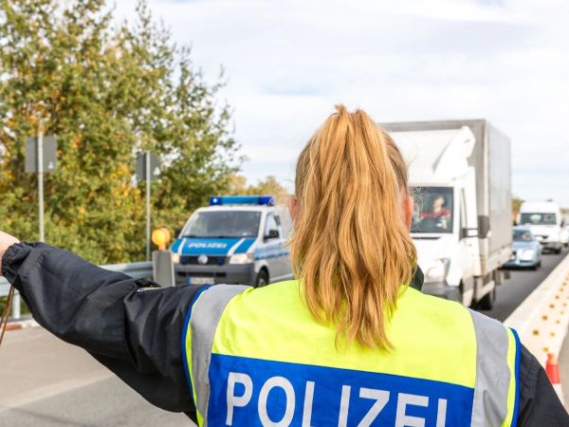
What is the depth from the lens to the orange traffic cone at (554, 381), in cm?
602.7
